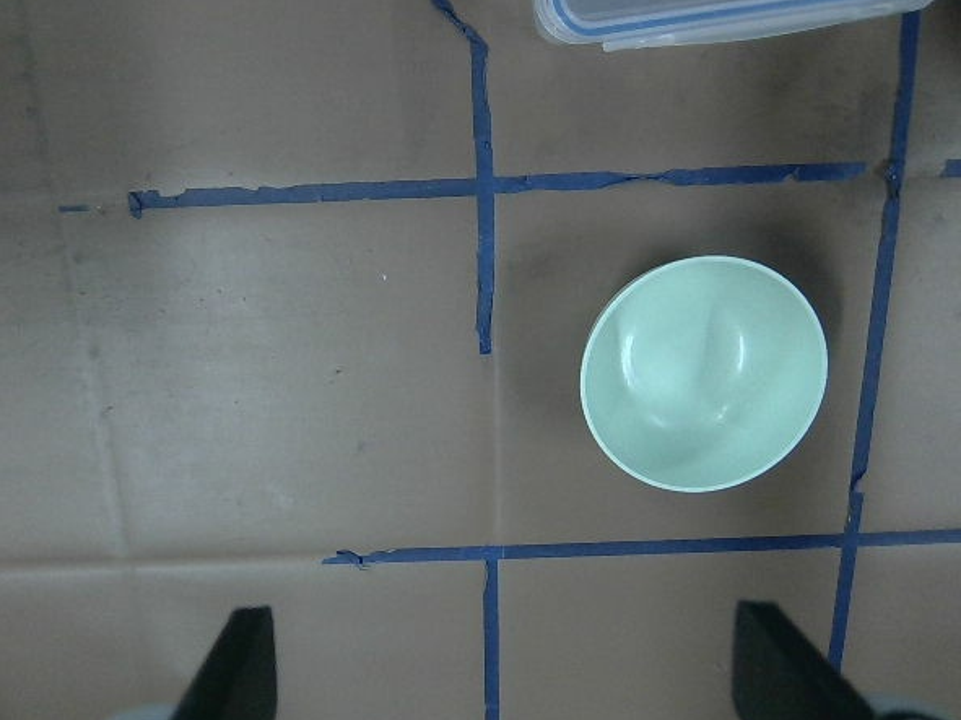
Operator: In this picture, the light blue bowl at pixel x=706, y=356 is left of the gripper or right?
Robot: right
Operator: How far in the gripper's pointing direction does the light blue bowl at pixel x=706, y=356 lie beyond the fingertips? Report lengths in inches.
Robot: 11.9 in
